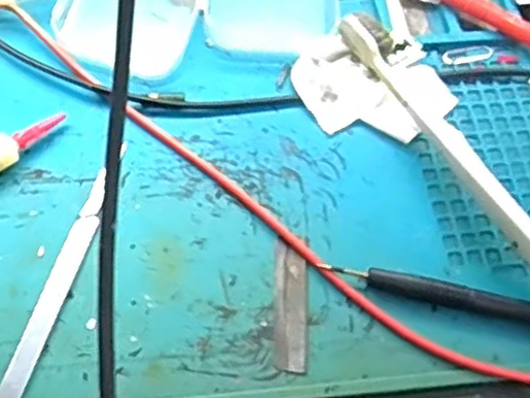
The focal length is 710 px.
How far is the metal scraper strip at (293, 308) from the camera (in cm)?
27.9
